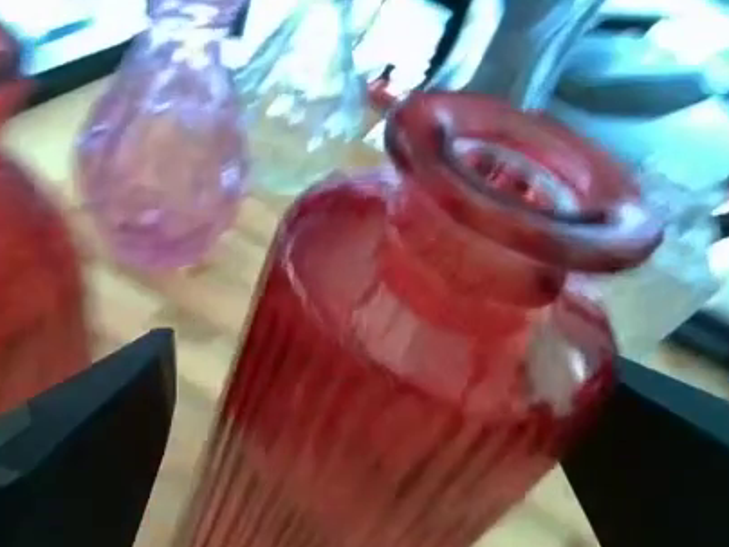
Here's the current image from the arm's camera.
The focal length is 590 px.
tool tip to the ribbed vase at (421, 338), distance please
0.040 metres.
